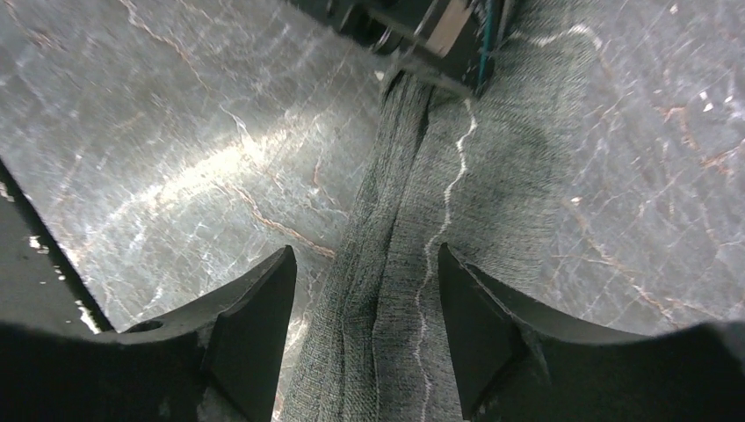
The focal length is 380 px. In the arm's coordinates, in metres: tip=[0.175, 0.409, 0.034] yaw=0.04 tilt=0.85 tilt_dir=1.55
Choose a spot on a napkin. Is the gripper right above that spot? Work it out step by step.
Napkin: pixel (413, 265)
Going straight down, the gripper lands at: (364, 248)
Error right in the image ≈ 0.021 m
Error up in the image ≈ -0.007 m
Image right, in the arm's axes = (cos(yaw), sin(yaw)) = (cos(0.04), sin(0.04)) = (0.999, 0.040)
Image up, in the arm's axes = (-sin(yaw), cos(yaw)) = (-0.040, 0.999)
Move = error right × image right + error up × image up = 0.021 × (0.999, 0.040) + (-0.007) × (-0.040, 0.999) = (0.021, -0.006) m
New position = tip + move = (0.175, 0.409) + (0.021, -0.006) = (0.196, 0.403) m
Distance to move = √(0.021² + (-0.006)²) = 0.022 m
Lined up (within 0.02 m)? 0.022 ≥ 0.02, so no
